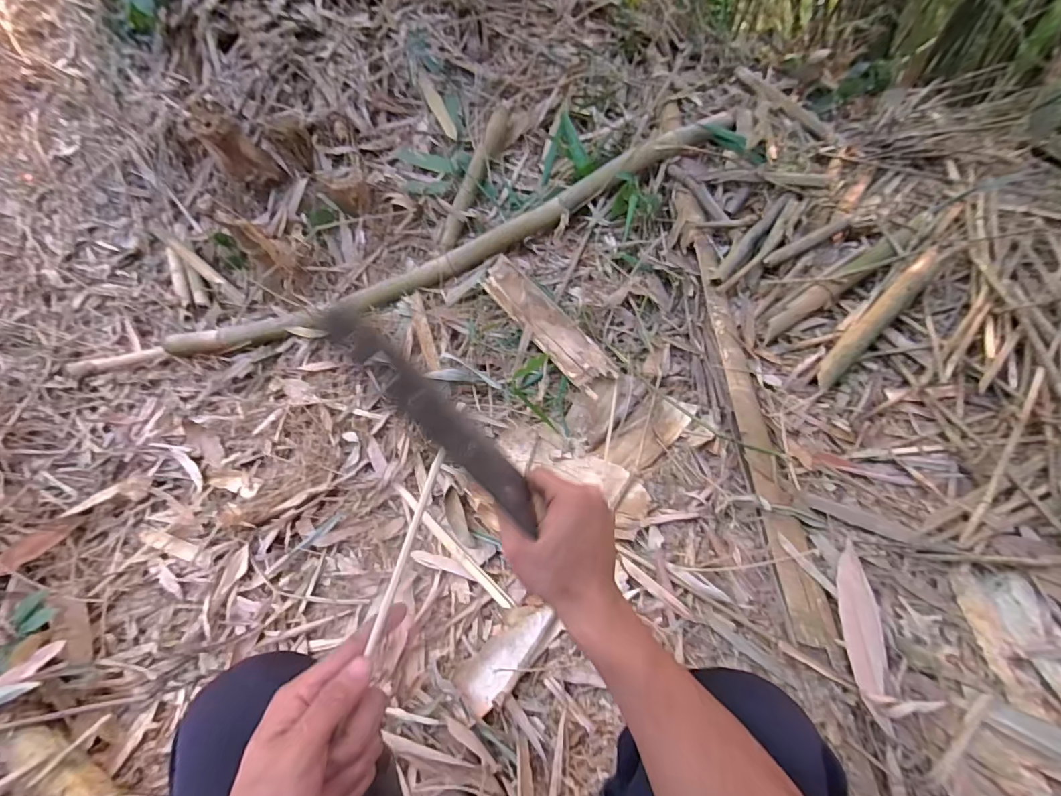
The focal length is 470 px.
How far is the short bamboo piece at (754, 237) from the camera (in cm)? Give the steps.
Edge pixels: (785, 193), (719, 282)
Real span ≈ 27.6 cm
Apparent span = √((785 − 719)² + (282 − 193)²) = 111 px
Depth = focal length × real span / apparent span = 470 × 27.6 / 111 = 116.9 cm
